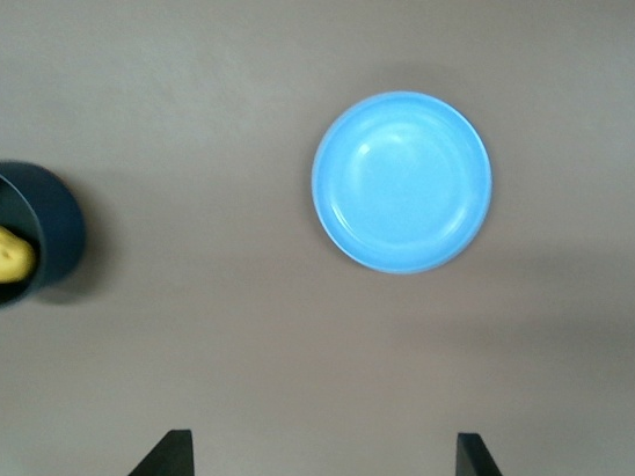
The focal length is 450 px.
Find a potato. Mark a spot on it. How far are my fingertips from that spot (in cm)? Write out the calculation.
Where the fingertips would meet: pixel (329, 442), depth ≈ 16.4 cm
Potato: pixel (6, 253), depth ≈ 50.7 cm
Forward = object depth − fingertip depth = 50.7 − 16.4 = 34.3 cm
Right of the fingertips ≈ -39.2 cm
Down from the fingertips ≈ -9.0 cm
Total distance = √(forward² + right² + down²) = √(34.3² + (-39.2)² + (-9.0)²) = 52.9 cm
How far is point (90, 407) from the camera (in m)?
0.630
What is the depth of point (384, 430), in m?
0.609
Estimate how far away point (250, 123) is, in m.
0.516
